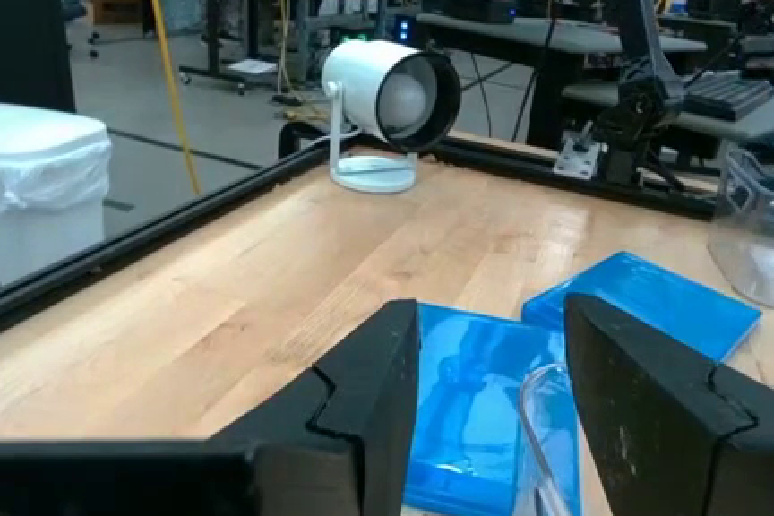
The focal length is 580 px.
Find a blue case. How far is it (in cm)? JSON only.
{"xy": [706, 319], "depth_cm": 48.1}
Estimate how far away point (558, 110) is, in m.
1.159
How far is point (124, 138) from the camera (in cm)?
316.6
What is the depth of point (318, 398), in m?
0.066
